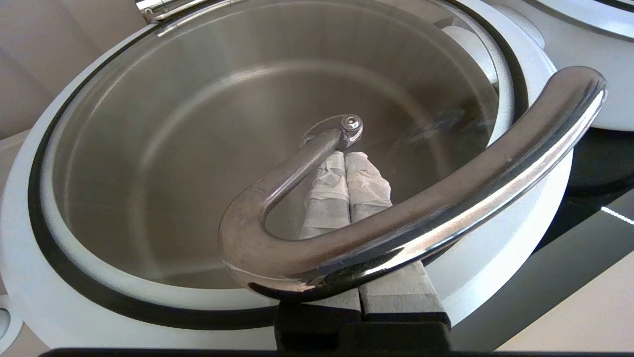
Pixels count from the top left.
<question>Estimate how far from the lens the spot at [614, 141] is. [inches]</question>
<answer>~13.8 in</answer>
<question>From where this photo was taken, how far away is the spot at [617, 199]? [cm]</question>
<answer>~32.3 cm</answer>
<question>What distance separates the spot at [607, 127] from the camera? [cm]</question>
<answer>~33.7 cm</answer>
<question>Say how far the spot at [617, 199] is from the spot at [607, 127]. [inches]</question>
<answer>~3.0 in</answer>
